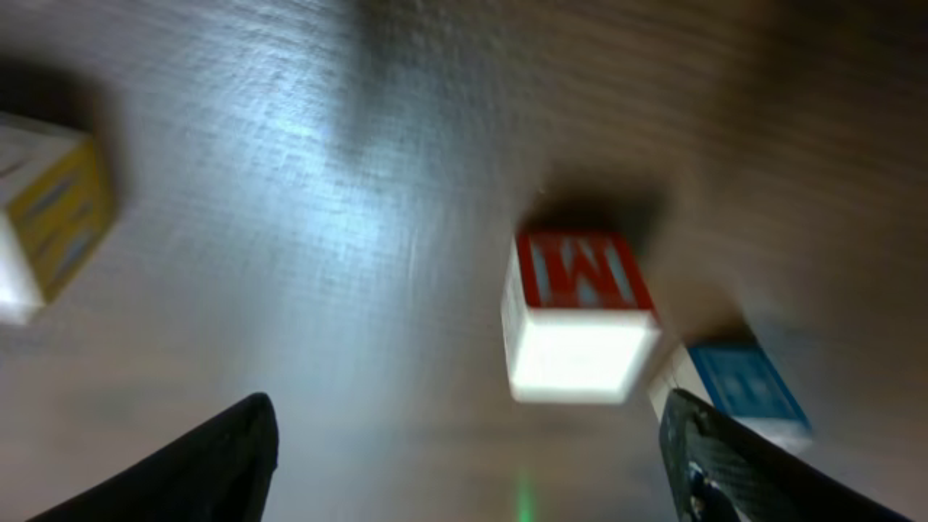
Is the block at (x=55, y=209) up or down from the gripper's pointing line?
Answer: up
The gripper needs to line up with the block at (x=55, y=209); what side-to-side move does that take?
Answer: left: 8.3 centimetres
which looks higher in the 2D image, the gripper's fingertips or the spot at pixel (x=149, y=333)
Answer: the spot at pixel (x=149, y=333)
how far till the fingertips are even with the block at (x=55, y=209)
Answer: 1.9 centimetres
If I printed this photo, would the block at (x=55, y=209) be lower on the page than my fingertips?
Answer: no
